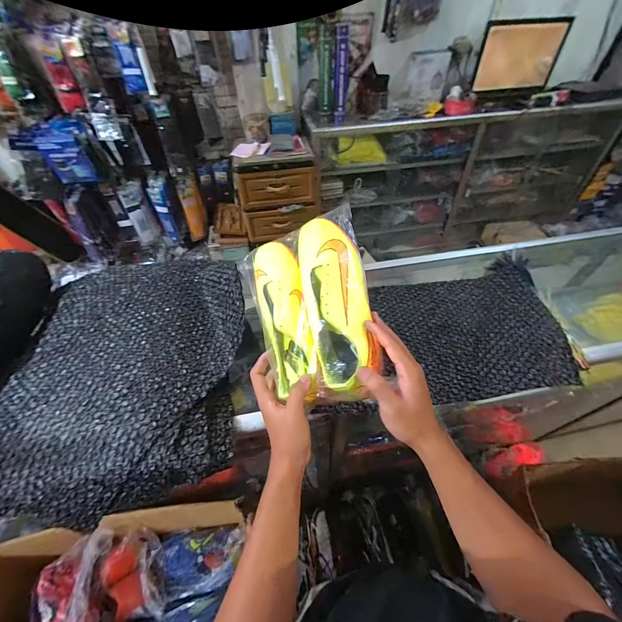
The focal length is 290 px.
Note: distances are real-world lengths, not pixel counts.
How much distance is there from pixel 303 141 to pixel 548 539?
6.079ft

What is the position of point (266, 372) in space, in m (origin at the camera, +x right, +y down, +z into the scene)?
(-0.065, 0.091, 0.426)

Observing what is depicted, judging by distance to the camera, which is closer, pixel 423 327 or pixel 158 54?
pixel 423 327

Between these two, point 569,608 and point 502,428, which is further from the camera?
point 502,428

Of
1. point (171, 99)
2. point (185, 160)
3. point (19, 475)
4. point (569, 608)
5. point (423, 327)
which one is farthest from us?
point (185, 160)

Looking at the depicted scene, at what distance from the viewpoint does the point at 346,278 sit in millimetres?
426

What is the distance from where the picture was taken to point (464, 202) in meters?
2.02

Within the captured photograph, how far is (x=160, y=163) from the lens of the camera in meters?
1.66

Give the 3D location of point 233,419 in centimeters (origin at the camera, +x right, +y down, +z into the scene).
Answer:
(-13.4, 18.7, 49.8)

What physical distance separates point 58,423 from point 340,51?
1762 mm

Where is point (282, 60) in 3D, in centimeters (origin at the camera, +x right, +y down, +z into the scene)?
(-14.1, -125.8, 145.0)

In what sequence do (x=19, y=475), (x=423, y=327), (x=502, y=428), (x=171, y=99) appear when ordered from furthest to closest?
1. (x=171, y=99)
2. (x=502, y=428)
3. (x=423, y=327)
4. (x=19, y=475)

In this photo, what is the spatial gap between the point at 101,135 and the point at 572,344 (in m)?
2.00

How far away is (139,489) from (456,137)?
213.2 centimetres

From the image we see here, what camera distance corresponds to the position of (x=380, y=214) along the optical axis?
6.554 feet

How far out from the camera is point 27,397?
18.69 inches

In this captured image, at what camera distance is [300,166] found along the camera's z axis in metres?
1.55

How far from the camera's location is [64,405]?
46.5cm

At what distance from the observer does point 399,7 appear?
1.41 meters

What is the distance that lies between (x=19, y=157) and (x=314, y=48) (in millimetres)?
1624

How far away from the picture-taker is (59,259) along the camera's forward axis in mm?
1937

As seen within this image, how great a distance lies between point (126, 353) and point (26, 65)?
1757 millimetres

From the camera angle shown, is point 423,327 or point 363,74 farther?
point 363,74
